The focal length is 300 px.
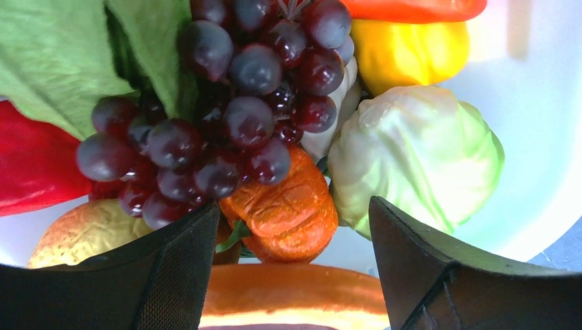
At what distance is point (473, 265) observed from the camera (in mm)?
65

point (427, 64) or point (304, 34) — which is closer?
point (304, 34)

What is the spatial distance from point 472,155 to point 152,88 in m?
0.145

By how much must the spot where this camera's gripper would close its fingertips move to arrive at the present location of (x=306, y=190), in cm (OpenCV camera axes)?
(0.5, -0.6, 0.4)

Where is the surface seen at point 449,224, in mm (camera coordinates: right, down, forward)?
(79, 30, 151)

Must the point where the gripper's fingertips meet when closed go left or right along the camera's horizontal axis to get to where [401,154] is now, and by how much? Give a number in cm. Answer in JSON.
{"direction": "right", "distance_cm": 5.1}

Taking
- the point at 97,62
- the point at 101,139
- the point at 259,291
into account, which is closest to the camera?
the point at 97,62

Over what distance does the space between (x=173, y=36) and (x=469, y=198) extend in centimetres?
15.0

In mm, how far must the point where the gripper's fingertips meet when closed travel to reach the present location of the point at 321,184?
21

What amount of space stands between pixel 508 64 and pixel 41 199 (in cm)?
26.2

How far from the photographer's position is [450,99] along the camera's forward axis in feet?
0.483

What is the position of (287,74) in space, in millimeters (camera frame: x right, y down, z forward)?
(-4, -40, 130)

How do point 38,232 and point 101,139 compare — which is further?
point 38,232

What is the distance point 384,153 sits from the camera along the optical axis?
0.146m

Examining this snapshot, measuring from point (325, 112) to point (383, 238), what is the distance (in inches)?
2.41

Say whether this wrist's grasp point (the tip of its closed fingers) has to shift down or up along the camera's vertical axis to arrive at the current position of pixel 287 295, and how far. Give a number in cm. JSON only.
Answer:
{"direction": "down", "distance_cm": 4.5}

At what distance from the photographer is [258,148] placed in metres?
0.122

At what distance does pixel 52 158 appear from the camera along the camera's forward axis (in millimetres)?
163

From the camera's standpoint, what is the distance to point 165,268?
0.086m

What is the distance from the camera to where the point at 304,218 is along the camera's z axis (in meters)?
0.153

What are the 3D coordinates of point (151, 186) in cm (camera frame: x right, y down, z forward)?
(-6.7, 1.0, 13.7)

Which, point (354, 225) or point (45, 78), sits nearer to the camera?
point (45, 78)

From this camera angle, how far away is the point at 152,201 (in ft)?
0.437

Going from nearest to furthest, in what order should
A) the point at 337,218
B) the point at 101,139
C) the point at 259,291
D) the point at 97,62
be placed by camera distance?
the point at 97,62, the point at 101,139, the point at 259,291, the point at 337,218

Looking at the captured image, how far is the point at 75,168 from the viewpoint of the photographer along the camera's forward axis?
173 mm

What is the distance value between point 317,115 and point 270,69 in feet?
0.114

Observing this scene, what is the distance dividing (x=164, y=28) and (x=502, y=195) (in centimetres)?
19.4
